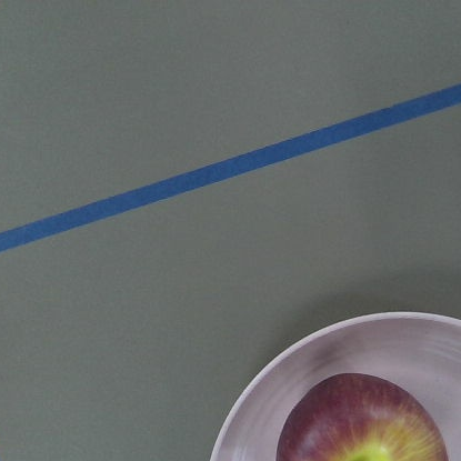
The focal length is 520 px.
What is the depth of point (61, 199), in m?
0.286
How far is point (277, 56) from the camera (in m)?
0.282
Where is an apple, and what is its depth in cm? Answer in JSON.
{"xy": [361, 454], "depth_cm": 21.2}
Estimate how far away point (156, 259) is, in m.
0.285
